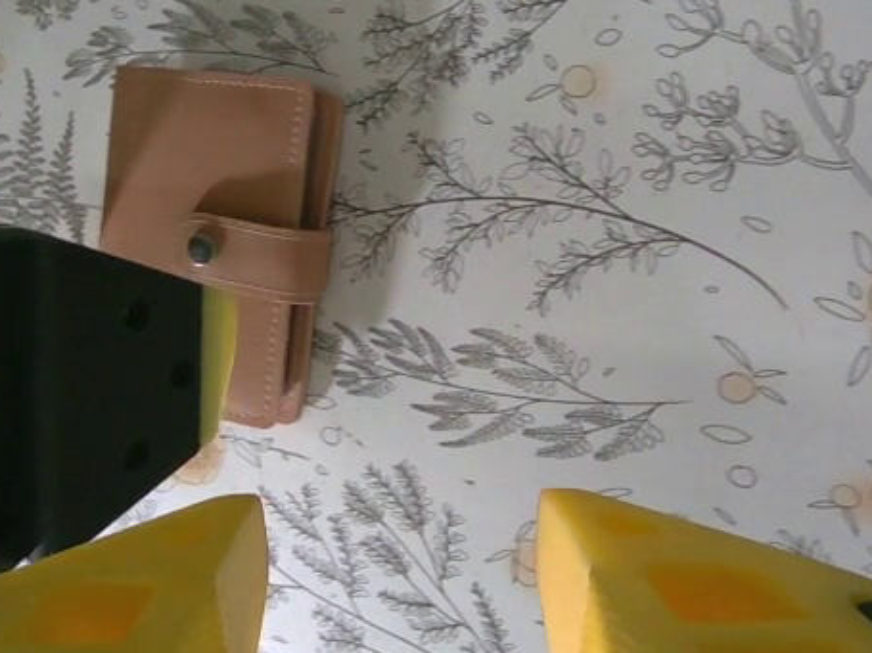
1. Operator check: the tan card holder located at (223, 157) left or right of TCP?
left
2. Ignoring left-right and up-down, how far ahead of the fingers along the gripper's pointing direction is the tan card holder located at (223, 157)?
approximately 14.3 centimeters
